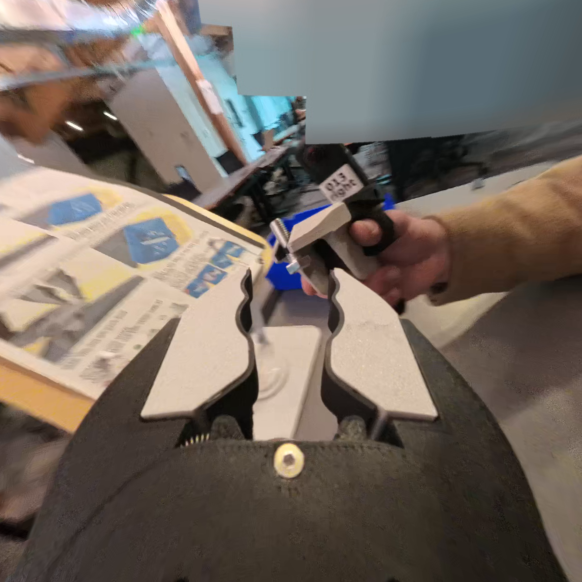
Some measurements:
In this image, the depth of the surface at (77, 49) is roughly 3.8 meters.
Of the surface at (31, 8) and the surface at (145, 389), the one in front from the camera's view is the surface at (145, 389).
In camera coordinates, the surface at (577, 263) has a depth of 0.3 meters.
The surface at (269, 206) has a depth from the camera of 3.5 meters.
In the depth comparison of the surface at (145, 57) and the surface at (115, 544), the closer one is the surface at (115, 544).
